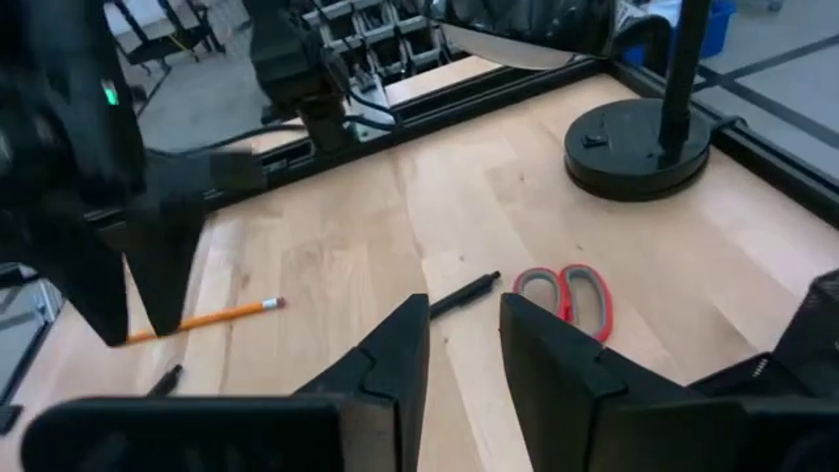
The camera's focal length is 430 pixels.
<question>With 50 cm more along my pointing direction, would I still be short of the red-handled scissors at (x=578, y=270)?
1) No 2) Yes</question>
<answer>1)</answer>
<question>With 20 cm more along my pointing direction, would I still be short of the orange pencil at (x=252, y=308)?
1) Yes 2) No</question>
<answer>1)</answer>
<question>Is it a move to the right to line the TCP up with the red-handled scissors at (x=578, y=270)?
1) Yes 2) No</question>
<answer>1)</answer>
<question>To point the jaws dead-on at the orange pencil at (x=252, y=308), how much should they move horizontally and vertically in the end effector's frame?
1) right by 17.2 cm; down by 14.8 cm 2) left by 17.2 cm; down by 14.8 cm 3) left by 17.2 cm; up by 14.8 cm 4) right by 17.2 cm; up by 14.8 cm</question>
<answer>2)</answer>
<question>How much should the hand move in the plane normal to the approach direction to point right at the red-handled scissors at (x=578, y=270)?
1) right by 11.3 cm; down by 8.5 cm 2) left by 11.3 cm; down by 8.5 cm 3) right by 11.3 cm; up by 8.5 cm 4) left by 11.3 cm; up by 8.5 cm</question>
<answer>1)</answer>
